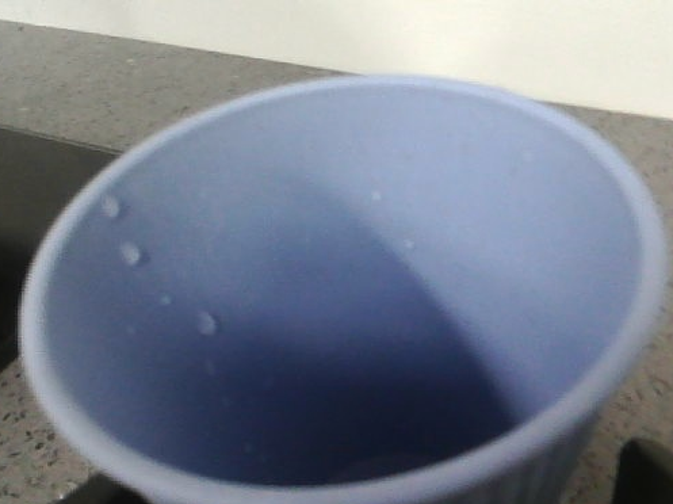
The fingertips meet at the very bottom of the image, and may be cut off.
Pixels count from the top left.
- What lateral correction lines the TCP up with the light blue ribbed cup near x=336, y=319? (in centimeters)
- 1.3 centimeters to the left
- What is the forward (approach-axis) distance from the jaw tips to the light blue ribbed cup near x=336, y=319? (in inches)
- 1.3 inches
